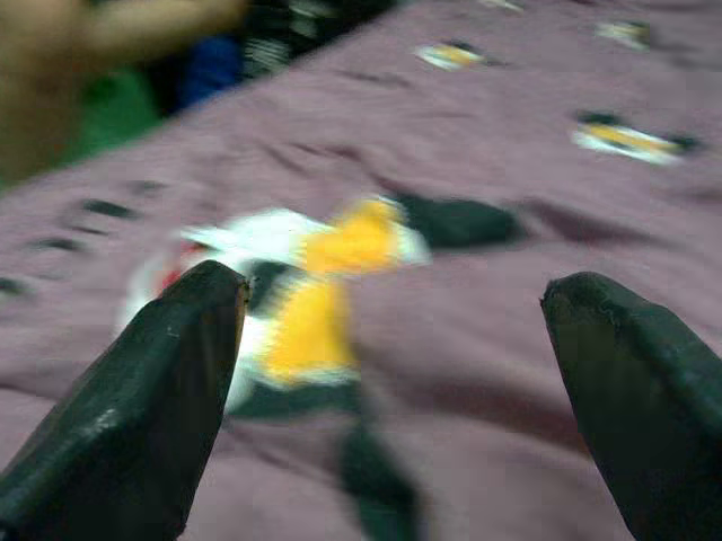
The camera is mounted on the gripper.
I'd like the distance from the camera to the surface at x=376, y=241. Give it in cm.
Approx. 28.0 centimeters.
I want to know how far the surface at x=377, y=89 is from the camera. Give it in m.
Approx. 0.560 meters.
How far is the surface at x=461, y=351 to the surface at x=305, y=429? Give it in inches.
Approx. 2.8 inches.
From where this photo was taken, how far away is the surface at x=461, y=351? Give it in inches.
Approx. 5.9 inches.
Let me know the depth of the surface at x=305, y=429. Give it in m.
Approx. 0.177 meters.
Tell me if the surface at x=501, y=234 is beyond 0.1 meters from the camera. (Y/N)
Y.
